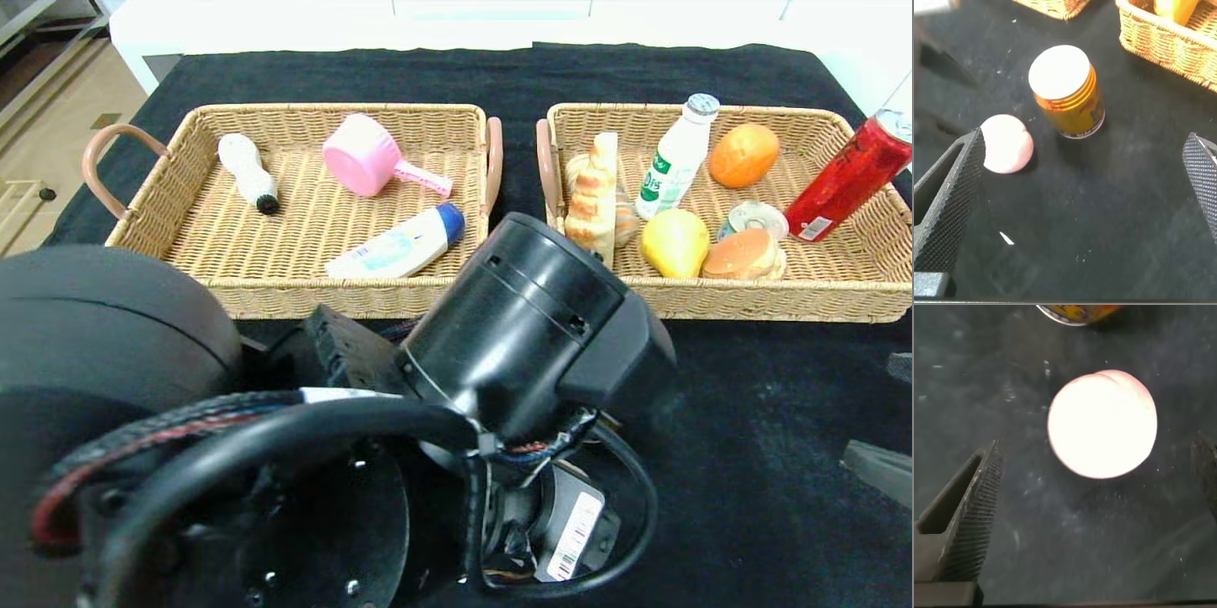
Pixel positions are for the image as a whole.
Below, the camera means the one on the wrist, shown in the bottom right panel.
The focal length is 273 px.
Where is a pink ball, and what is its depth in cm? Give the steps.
Position in the image: (1102, 424)
Edge pixels: (1048, 438), (1155, 412)
Size in the image = sqrt((1155 - 1048)^2 + (438 - 412)^2) = 110 px
Real size ≈ 6.6 cm
Distance = focal length * real size / size in the image = 273 * 6.6 / 110 = 16.4 cm
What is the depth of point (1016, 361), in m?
0.174
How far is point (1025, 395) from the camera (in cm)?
18.1
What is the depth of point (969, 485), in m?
0.092
